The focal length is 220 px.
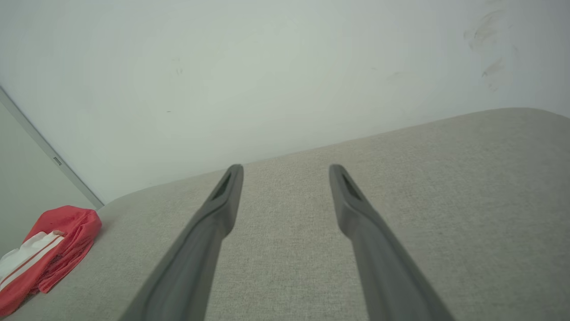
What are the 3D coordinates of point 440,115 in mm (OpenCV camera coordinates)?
(398, -108, 542)

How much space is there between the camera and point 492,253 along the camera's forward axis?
0.597 ft

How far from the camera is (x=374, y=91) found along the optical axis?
0.541 metres

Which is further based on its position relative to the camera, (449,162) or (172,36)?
(172,36)

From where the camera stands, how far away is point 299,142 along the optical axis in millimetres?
644

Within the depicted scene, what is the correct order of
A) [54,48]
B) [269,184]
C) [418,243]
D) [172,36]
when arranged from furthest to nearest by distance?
[54,48] → [172,36] → [269,184] → [418,243]

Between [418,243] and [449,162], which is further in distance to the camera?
[449,162]

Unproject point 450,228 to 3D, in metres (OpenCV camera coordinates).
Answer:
(0.169, 0.072, 0.213)

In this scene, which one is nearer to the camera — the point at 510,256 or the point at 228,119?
the point at 510,256

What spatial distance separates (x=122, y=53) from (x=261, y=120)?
1.431 ft

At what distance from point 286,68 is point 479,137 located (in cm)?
41.9

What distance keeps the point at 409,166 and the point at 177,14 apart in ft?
2.017

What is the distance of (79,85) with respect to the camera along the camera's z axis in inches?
26.42

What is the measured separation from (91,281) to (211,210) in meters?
0.416

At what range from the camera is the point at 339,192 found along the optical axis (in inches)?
3.45

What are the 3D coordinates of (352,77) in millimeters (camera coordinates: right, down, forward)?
(169, -198, 535)

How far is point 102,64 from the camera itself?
2.046ft

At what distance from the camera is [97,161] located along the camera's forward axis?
824 millimetres

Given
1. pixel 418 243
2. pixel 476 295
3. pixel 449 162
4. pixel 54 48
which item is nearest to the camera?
pixel 476 295

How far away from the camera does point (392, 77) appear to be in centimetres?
52.0

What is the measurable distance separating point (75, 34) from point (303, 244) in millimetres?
845

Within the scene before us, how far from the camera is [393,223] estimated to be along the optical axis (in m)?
0.239

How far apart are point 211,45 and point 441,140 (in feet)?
1.807
